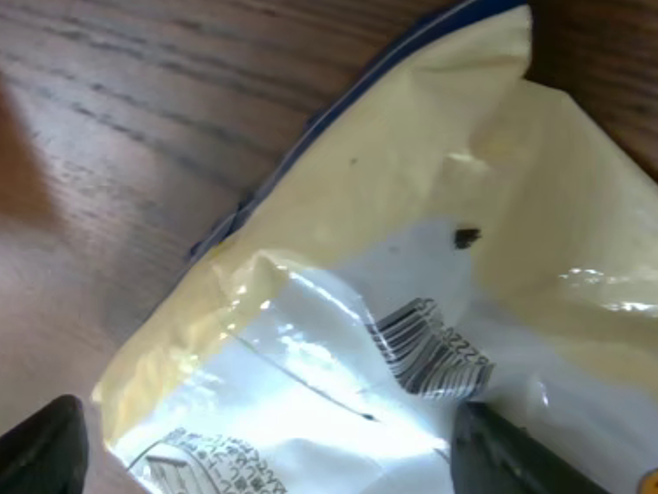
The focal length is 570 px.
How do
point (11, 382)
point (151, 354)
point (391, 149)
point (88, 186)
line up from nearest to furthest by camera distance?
point (391, 149), point (151, 354), point (88, 186), point (11, 382)

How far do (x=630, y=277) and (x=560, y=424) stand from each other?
0.95 inches

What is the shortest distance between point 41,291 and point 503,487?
13.4 cm

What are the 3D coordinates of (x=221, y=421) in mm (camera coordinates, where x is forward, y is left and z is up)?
(94, 18, -29)

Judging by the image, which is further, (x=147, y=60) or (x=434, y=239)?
(x=147, y=60)

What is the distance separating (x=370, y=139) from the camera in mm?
76

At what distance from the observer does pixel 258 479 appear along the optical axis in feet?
0.322

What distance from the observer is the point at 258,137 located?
106 millimetres

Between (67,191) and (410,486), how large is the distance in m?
0.100

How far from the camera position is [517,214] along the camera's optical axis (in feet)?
0.276

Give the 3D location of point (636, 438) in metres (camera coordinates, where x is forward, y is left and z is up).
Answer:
(0.090, -0.045, -0.028)

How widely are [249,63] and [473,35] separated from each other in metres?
0.041

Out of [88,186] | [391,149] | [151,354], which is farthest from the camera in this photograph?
[88,186]

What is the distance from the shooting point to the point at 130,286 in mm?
141

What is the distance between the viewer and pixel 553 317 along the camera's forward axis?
88mm

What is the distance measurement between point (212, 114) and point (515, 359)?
0.068 m

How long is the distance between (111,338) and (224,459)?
0.243 feet

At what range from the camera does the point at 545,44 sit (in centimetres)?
8.1

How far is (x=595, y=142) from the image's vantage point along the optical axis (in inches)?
3.32

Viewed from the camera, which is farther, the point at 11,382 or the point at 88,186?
the point at 11,382

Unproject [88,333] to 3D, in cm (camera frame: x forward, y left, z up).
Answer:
(15.9, 7.0, -2.5)

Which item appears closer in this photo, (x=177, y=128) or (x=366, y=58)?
(x=366, y=58)

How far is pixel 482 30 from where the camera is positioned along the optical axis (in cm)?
7.5
